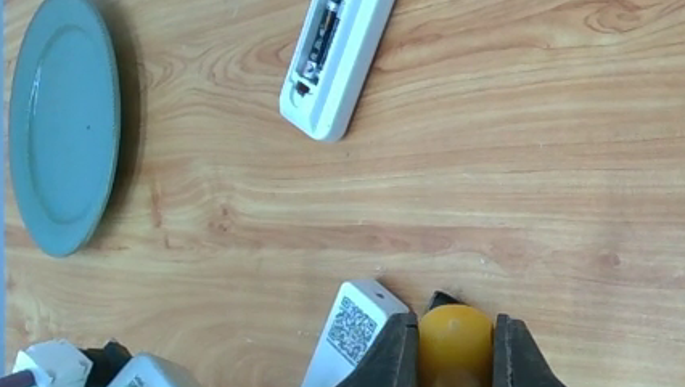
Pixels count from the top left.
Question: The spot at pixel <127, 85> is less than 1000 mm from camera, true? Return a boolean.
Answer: True

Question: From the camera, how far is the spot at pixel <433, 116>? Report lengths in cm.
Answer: About 33.7 cm.

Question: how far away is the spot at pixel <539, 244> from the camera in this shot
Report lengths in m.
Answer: About 0.288 m.

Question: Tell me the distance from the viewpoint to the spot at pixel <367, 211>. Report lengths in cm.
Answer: About 36.9 cm.

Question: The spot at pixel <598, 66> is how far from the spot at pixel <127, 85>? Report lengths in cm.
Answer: About 40.7 cm.

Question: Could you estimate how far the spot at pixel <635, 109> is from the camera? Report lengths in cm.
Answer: About 25.8 cm.

